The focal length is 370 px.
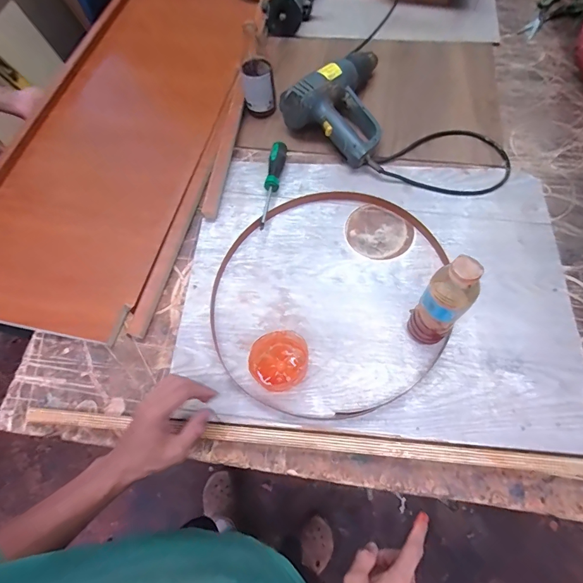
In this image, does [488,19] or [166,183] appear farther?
[488,19]

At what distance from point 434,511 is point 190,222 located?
45.63 inches

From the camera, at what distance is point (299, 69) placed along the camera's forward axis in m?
0.835

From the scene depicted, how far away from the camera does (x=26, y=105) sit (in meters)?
0.813

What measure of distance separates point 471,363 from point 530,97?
59.4 cm

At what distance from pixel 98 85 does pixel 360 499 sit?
1335mm

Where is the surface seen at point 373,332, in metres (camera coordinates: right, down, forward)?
(0.125, 0.063, 0.567)

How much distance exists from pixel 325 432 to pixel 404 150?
53.3 cm

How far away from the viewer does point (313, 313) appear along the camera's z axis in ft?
1.924

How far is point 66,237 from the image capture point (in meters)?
0.683

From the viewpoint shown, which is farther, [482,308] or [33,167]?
[33,167]

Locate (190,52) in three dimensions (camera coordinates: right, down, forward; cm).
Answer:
(-22.3, -52.8, 82.1)

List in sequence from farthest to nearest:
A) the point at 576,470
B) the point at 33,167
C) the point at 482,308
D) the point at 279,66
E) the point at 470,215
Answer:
the point at 279,66, the point at 33,167, the point at 470,215, the point at 482,308, the point at 576,470

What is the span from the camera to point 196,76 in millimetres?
777

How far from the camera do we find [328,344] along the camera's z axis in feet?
1.849

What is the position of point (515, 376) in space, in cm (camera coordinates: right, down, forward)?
(31.8, 12.1, 52.8)

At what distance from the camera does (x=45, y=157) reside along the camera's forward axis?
0.750m

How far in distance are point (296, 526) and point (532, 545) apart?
2.296 feet

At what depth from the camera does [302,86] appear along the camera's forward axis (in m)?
0.670

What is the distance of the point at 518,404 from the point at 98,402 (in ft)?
1.969

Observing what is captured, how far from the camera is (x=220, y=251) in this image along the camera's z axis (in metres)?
0.638

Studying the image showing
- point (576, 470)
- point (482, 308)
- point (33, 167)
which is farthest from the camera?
point (33, 167)

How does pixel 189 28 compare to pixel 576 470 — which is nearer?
pixel 576 470
